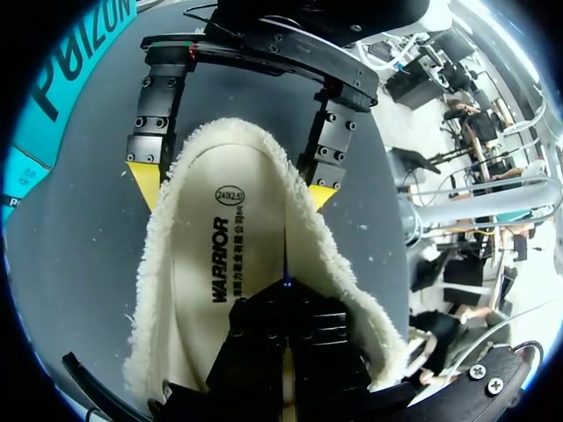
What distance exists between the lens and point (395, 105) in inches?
63.50

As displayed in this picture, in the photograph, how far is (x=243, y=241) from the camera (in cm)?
11.0

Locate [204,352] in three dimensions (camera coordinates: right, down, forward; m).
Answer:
(-0.052, 0.085, 0.085)

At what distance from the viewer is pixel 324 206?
6.20 inches

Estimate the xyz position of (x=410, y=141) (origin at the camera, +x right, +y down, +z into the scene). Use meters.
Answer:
(1.345, -0.822, 1.581)

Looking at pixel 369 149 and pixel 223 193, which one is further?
pixel 369 149

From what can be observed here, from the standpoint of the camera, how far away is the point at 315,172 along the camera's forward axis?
0.10 meters

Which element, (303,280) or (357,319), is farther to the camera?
(303,280)

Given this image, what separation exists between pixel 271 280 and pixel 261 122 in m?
0.13

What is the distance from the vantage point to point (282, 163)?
0.10 metres

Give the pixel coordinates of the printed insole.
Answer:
[207,265]

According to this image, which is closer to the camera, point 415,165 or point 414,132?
point 415,165

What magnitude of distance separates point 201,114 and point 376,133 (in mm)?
207

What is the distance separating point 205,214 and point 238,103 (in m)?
0.11

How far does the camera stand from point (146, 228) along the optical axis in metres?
0.11

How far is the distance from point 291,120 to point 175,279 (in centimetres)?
16.0

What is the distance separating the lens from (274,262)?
11.5cm

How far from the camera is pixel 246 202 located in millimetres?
112
